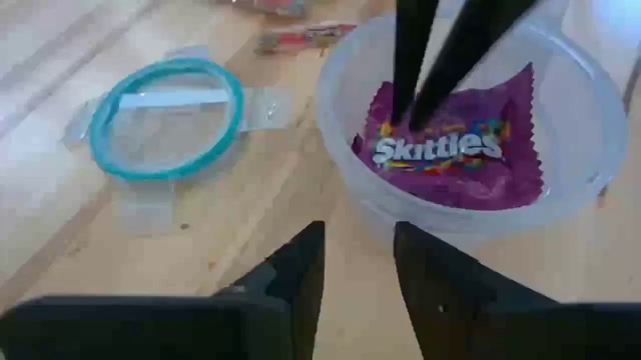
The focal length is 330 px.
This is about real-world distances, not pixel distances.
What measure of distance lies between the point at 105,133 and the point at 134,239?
8.8cm

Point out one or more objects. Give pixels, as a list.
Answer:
- clear tub (401, 204)

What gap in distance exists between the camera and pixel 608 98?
126 millimetres

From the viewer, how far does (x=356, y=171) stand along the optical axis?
12.1 centimetres

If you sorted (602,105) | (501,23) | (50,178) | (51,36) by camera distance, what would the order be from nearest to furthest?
1. (501,23)
2. (602,105)
3. (50,178)
4. (51,36)

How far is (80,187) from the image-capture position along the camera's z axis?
20.6 centimetres

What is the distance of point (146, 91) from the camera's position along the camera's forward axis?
0.242 metres

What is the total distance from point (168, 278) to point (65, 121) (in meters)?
0.155

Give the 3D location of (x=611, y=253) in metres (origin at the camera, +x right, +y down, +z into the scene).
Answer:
(0.151, 0.037, 0.168)

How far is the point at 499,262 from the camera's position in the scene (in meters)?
0.169

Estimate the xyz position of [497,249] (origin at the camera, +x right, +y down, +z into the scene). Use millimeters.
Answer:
(93, 36, 173)

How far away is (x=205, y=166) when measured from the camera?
0.208 meters

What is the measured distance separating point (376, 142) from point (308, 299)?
0.096 meters

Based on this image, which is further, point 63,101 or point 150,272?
point 63,101

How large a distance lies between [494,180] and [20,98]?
333 mm

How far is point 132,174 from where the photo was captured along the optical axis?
201mm

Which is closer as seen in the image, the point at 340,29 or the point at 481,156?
the point at 481,156

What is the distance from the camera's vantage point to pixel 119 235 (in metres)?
0.188
